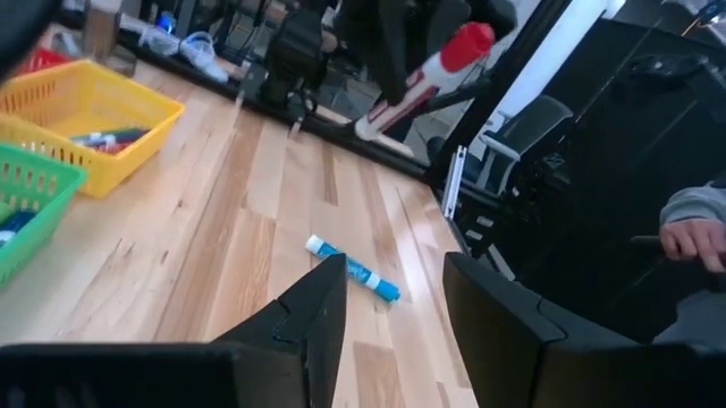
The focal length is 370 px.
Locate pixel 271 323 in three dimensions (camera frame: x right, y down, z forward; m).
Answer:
(-0.016, 0.020, 0.064)

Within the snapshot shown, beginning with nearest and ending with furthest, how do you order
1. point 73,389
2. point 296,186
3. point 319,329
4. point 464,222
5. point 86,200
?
point 73,389 → point 319,329 → point 86,200 → point 296,186 → point 464,222

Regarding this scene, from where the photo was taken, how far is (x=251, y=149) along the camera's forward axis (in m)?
0.544

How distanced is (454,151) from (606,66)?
2.382 meters

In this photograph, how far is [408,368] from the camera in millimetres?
360

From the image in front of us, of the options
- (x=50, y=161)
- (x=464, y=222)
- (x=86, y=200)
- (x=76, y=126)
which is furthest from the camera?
(x=464, y=222)

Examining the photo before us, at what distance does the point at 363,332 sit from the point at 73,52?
1.706 ft

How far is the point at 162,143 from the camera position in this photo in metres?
0.431

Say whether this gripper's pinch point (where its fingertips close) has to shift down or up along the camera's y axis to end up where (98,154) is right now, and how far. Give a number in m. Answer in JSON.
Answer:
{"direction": "up", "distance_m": 0.062}

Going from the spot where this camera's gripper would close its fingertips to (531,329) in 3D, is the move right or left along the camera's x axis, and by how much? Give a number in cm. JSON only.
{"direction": "right", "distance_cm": 1.8}

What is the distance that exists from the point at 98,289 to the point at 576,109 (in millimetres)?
2942

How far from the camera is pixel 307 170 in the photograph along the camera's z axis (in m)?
0.577

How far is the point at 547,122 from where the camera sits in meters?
2.124

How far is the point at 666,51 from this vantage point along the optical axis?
207.5cm

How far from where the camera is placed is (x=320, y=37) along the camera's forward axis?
597 millimetres

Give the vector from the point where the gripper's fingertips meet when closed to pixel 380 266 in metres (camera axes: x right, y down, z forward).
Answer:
(0.009, 0.057, 0.360)

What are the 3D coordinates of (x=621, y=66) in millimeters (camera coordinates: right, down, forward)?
(1642, -907, 2333)

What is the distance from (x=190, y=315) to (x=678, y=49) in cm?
271.4

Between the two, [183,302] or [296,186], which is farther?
[296,186]

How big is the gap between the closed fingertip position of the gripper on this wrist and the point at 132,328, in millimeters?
241

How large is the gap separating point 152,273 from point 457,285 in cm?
29.1

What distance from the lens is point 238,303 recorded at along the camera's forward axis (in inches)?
12.67

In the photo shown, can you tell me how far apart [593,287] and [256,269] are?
2256 mm

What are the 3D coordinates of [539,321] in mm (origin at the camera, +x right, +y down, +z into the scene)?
(31, 20, 65)

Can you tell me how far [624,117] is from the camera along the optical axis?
7.251 ft

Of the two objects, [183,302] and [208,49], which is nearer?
[183,302]

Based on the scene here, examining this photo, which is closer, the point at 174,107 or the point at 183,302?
the point at 183,302
